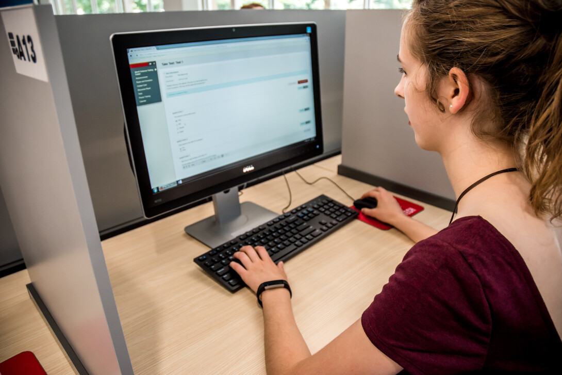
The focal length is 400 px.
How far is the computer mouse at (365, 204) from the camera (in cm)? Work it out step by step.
Endpoints: (353, 204), (377, 202)
Physical span ≈ 6.6 cm
Apparent span = √((377 − 353)² + (204 − 202)²) = 24 px
Distance from the camera = focal length × physical span ÷ apparent span = 400 × 6.6 ÷ 24 = 110.0 cm
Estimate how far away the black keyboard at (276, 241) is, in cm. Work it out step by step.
Endpoints: (211, 277), (345, 205)
Physical span ≈ 35.6 cm
Apparent span = √((345 − 211)² + (277 − 205)²) = 152 px
Distance from the camera = focal length × physical span ÷ apparent span = 400 × 35.6 ÷ 152 = 93.7 cm
